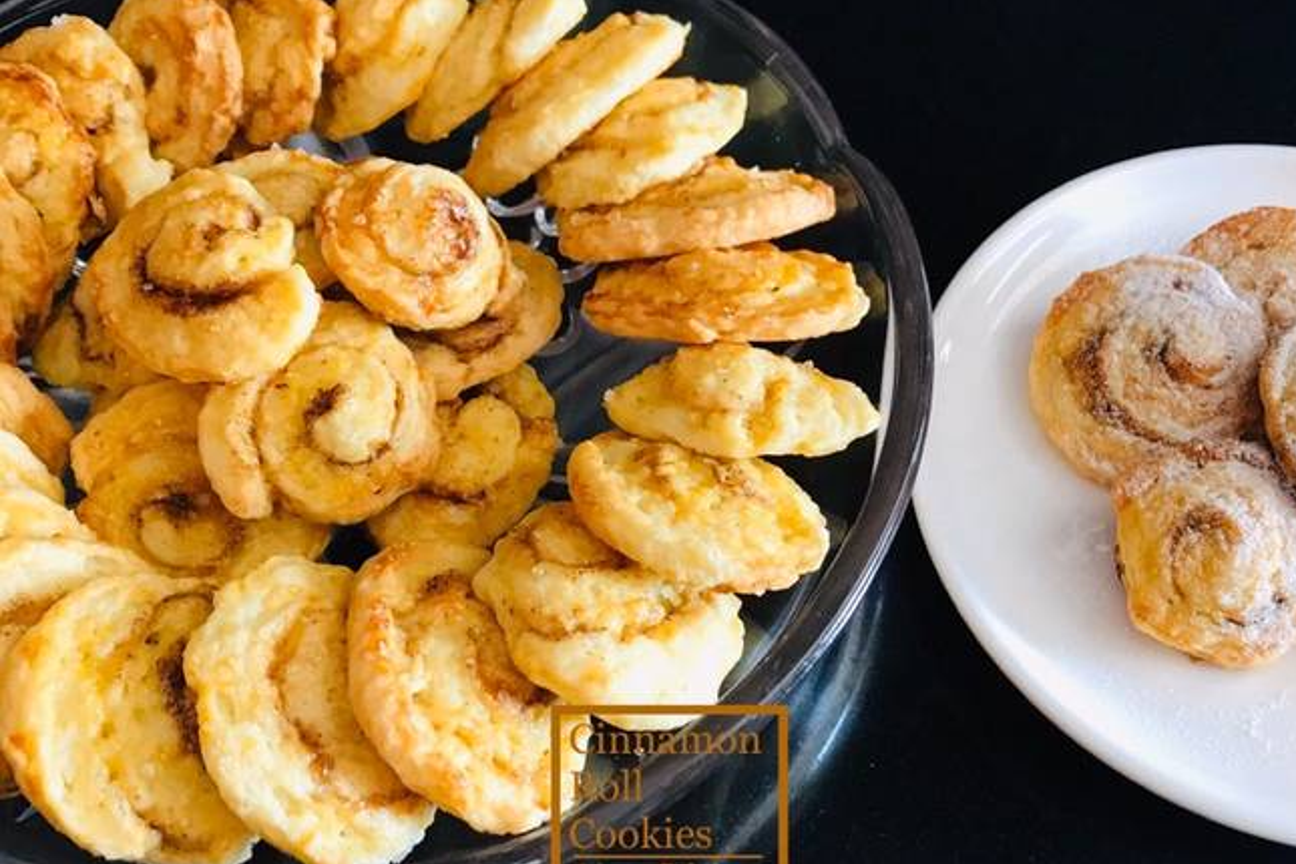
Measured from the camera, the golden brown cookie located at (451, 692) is 46 cm away.
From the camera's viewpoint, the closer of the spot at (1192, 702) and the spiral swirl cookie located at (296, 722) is the spiral swirl cookie located at (296, 722).
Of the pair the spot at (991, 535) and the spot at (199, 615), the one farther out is the spot at (991, 535).
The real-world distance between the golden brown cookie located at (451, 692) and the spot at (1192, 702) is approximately 17 cm.
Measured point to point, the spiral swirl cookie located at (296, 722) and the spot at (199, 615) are 3 cm apart.
